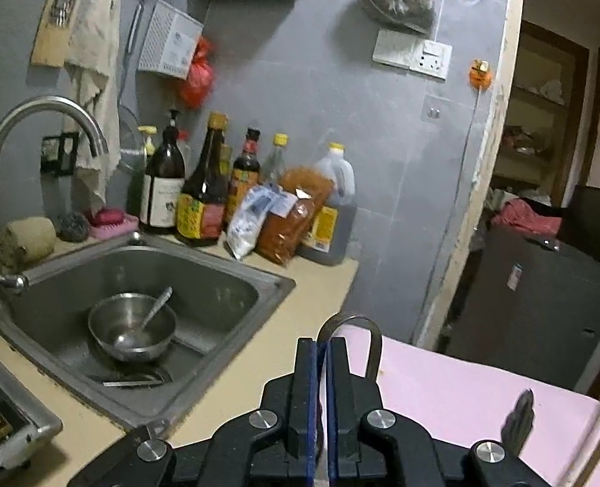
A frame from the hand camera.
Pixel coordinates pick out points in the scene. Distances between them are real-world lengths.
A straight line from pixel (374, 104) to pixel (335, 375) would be 752 mm long.
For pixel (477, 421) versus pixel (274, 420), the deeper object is pixel (477, 421).
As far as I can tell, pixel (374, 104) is 745 mm from the camera.
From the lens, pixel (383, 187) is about 784 mm away.
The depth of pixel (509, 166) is 1808 mm.
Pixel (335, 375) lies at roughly 98 mm from the camera.
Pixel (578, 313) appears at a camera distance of 1030 mm.
